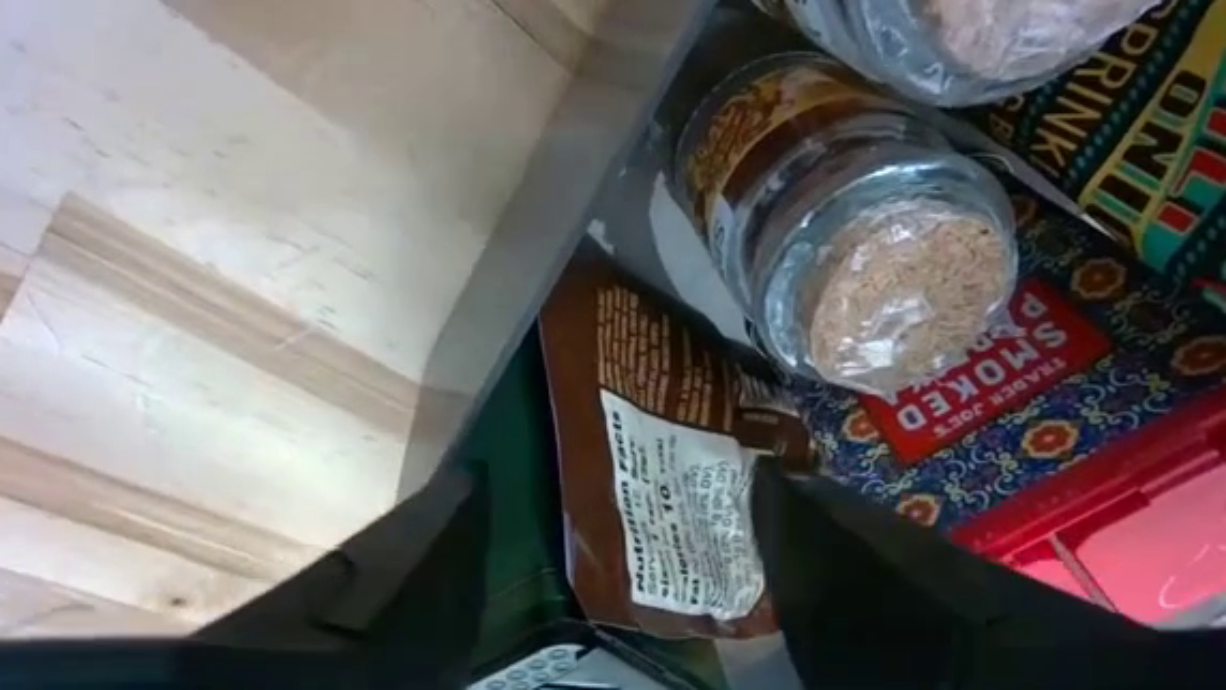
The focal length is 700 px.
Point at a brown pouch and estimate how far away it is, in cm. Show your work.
Pixel: (671, 416)
Endpoints: (665, 300), (702, 634)
Apparent size = √((702 - 665)² + (634 - 300)²) = 336 px
True size ≈ 7.4 cm
Distance = focal length × true size / apparent size = 700 × 7.4 / 336 = 15.4 cm
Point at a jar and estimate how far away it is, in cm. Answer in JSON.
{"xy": [854, 221], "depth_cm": 9.1}
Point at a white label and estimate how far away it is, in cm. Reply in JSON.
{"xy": [682, 466], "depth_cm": 14.2}
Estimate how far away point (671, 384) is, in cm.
15.0
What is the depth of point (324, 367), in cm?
17.4
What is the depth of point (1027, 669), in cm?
5.2
